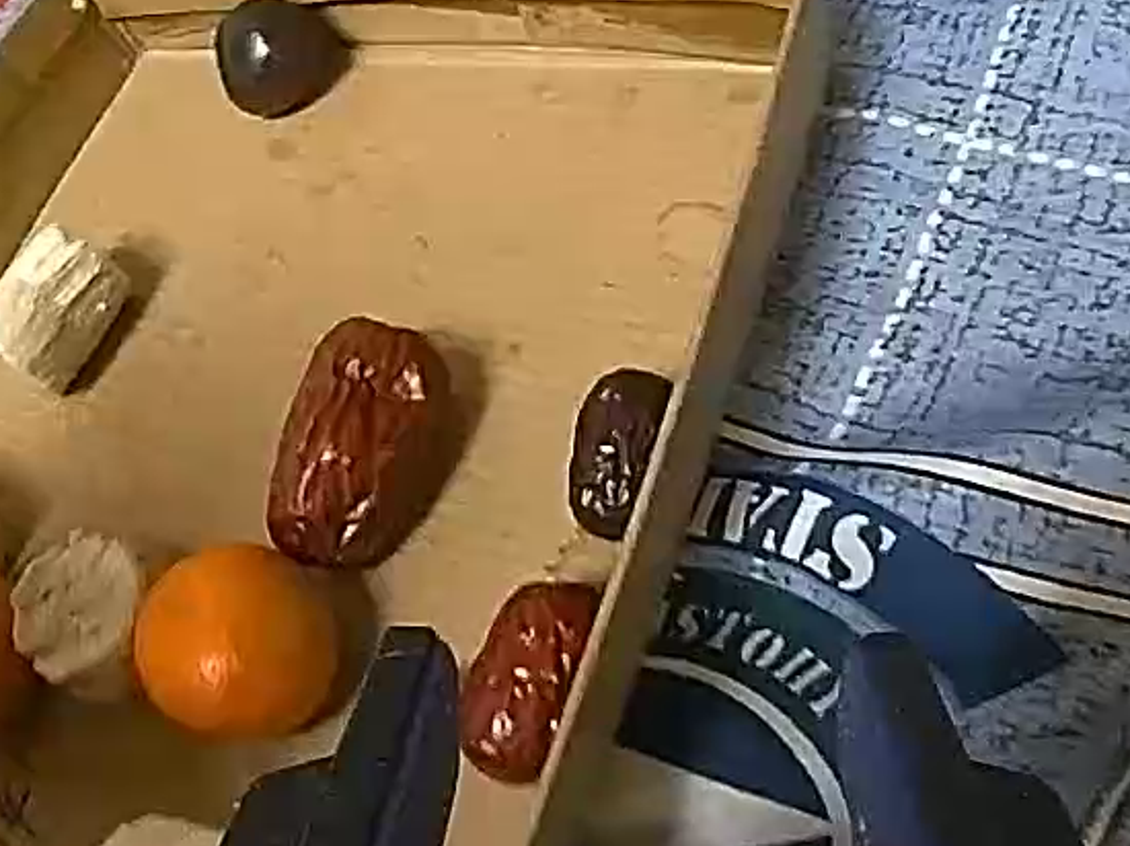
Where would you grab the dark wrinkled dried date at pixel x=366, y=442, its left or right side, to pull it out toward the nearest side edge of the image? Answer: left
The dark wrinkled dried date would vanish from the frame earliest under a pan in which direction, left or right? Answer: right
